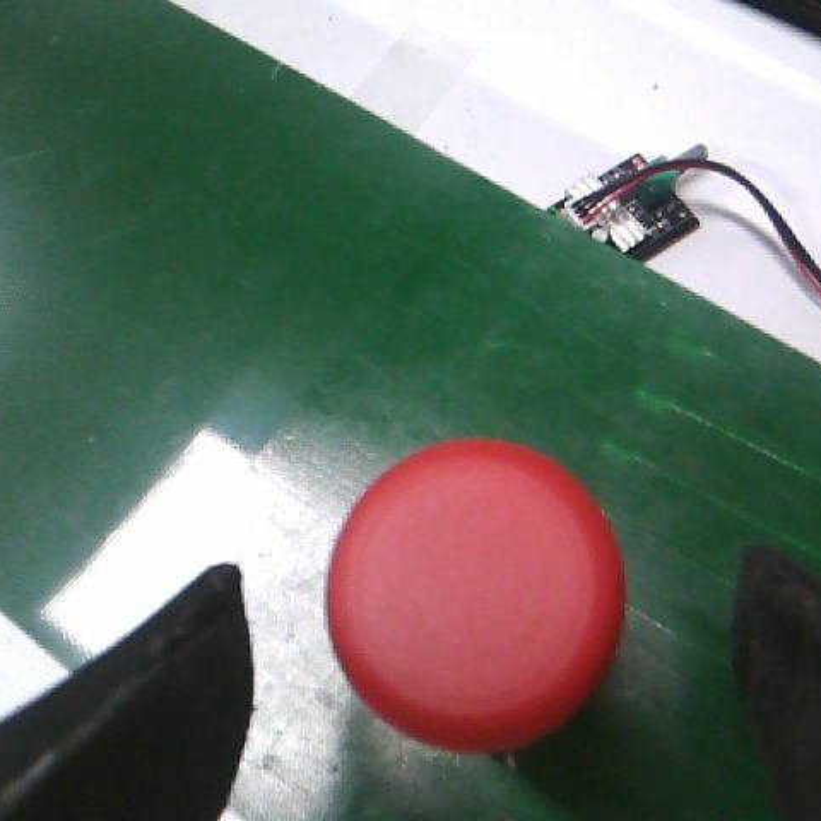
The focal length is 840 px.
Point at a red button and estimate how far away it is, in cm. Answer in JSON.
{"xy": [478, 580], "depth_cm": 11.0}
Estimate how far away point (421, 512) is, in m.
0.115
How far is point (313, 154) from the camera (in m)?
0.220
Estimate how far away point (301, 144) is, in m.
0.221
